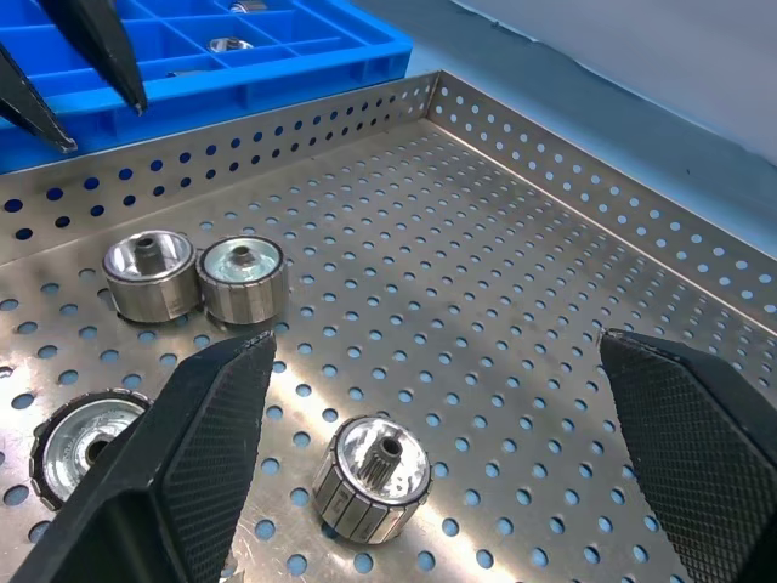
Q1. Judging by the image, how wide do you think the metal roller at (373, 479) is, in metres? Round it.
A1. approximately 0.04 metres

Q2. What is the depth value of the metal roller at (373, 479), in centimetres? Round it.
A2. approximately 16 centimetres

